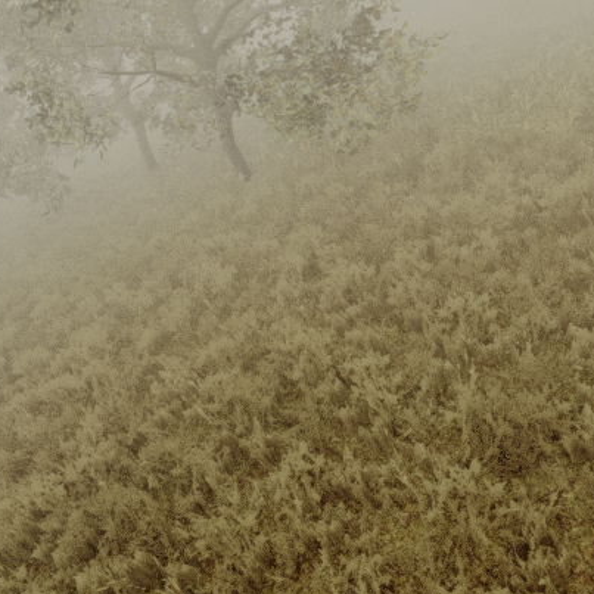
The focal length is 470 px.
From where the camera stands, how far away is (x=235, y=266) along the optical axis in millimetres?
7868

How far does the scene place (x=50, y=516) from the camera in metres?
5.05

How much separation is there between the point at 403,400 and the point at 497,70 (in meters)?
10.2

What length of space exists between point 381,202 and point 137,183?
11.7m

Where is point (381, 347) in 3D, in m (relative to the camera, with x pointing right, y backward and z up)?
(0.91, -5.47, -0.52)

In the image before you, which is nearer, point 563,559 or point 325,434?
point 563,559

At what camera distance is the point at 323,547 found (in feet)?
12.8

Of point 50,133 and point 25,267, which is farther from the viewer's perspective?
point 25,267

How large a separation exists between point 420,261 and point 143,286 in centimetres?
523

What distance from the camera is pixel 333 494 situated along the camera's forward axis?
14.2 feet

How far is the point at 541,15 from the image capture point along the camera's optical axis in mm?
14350

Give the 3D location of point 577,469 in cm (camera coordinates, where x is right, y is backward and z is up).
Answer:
(208, -393, -125)

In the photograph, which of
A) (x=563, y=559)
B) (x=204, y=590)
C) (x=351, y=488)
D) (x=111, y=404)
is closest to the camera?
(x=563, y=559)

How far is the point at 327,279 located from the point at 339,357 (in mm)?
1283

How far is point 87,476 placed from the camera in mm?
5263

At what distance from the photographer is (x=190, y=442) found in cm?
493

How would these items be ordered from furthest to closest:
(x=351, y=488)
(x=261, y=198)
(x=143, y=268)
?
(x=261, y=198)
(x=143, y=268)
(x=351, y=488)

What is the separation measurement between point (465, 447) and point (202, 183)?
1098 cm

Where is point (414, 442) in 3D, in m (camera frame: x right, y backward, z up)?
(1.04, -4.57, -1.28)

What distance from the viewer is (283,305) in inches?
259

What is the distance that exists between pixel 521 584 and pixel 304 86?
27.8 ft

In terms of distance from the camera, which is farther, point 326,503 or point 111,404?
point 111,404

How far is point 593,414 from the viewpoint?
12.7ft
